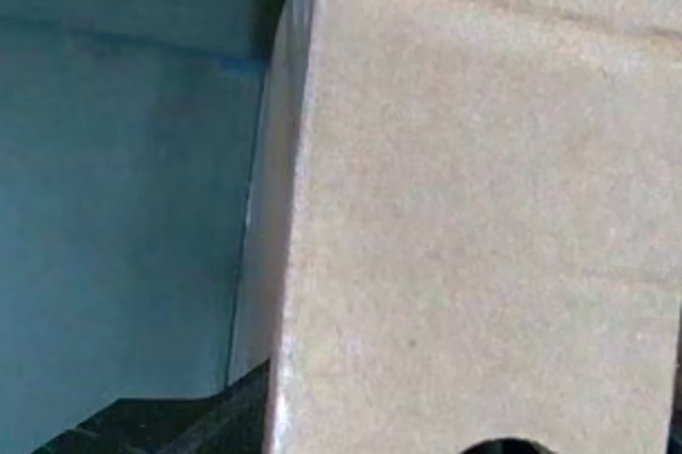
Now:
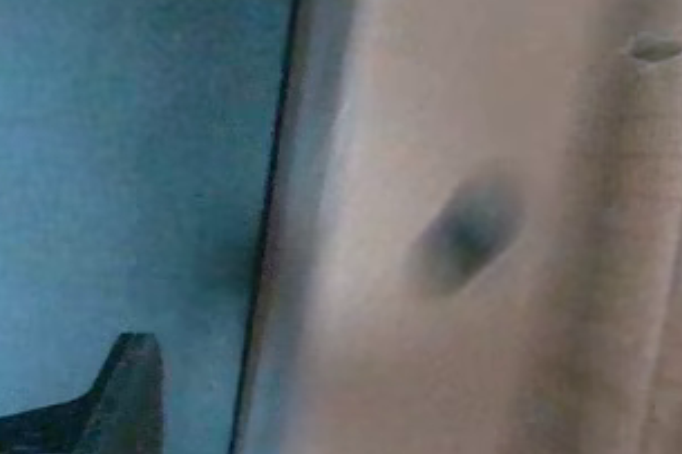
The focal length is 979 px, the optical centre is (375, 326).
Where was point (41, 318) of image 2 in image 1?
[47, 395]
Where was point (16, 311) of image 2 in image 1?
[26, 390]
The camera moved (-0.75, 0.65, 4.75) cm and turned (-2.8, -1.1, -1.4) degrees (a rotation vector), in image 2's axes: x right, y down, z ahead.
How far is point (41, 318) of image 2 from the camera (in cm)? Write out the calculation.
In image 1: (47, 395)
Lens distortion: small
Without the rotation = (47, 395) rotated by (2.8, 1.1, 1.4) degrees = (67, 339)
Disparity in x = 67 - 41 = 26 px
Pixels from centre = 67 - 375 = -308 px
Depth = (focal length * move right - pixels from centre * move ahead) / disparity = (979 * (-0.75) - (-308) * 4.75) / 26 = (-734.25 - (-1463)) / 26 = 728.75 / 26 = 28.0 cm
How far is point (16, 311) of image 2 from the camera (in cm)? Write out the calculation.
In image 1: (26, 390)
Lens distortion: small
Without the rotation = (26, 390) rotated by (2.8, 1.1, 1.4) degrees = (47, 334)
Disparity in x = 47 - 16 = 31 px
Pixels from centre = 47 - 375 = -328 px
Depth = (focal length * move right - pixels from centre * move ahead) / disparity = (979 * (-0.75) - (-328) * 4.75) / 31 = (-734.25 - (-1558)) / 31 = 823.75 / 31 = 26.6 cm
